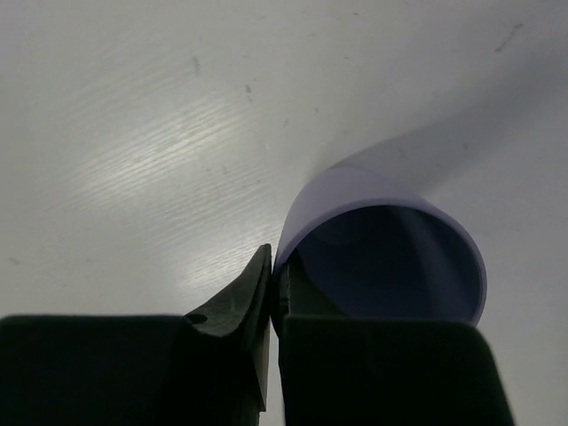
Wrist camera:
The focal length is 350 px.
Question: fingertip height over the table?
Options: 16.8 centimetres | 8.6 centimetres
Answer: 8.6 centimetres

